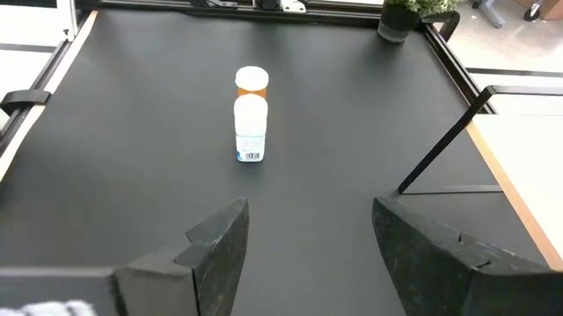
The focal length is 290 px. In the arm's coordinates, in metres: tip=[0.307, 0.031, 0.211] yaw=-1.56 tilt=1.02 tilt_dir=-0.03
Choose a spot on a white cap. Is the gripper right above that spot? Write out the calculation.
White cap: pixel (251, 78)
Where the gripper would land: (276, 312)
Gap right in the image ≈ -0.045 m
Gap up in the image ≈ 0.281 m
Image right, in the arm's axes = (cos(yaw), sin(yaw)) = (cos(-1.56), sin(-1.56)) = (0.011, -1.000)
Image up, in the arm's axes = (-sin(yaw), cos(yaw)) = (1.000, 0.011)
Move = gap right · image right + gap up · image up = -0.045 · (0.011, -1.000) + 0.281 · (1.000, 0.011) = (0.281, 0.048) m
New position = tip + move = (0.307, 0.031) + (0.281, 0.048) = (0.588, 0.079) m
Distance to move = √(0.281² + 0.048²) = 0.285 m
Lined up (within 0.02 m)? 0.285 ≥ 0.02, so no
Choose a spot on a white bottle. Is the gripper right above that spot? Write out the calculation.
White bottle: pixel (251, 104)
Where the gripper would land: (276, 312)
Gap right in the image ≈ -0.039 m
Gap up in the image ≈ 0.205 m
Image right, in the arm's axes = (cos(yaw), sin(yaw)) = (cos(-1.56), sin(-1.56)) = (0.011, -1.000)
Image up, in the arm's axes = (-sin(yaw), cos(yaw)) = (1.000, 0.011)
Move = gap right · image right + gap up · image up = -0.039 · (0.011, -1.000) + 0.205 · (1.000, 0.011) = (0.205, 0.041) m
New position = tip + move = (0.307, 0.031) + (0.205, 0.041) = (0.512, 0.072) m
Distance to move = √(0.205² + 0.041²) = 0.209 m
Lined up (within 0.02 m)? 0.209 ≥ 0.02, so no
